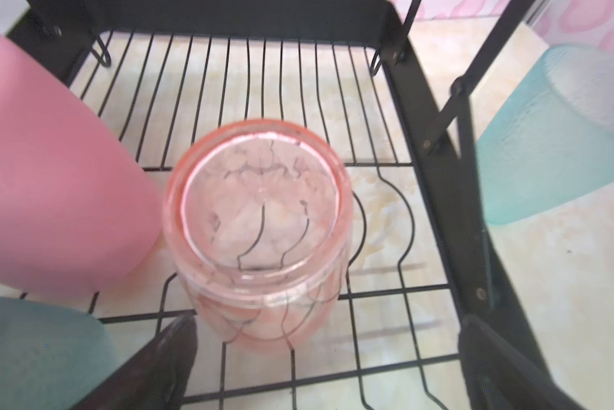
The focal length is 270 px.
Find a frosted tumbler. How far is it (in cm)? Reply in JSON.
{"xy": [589, 121], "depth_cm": 13.2}
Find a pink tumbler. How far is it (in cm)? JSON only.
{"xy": [55, 201], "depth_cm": 10.1}
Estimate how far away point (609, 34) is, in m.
0.379
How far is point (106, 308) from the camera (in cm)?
14.9
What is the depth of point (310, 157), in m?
0.100
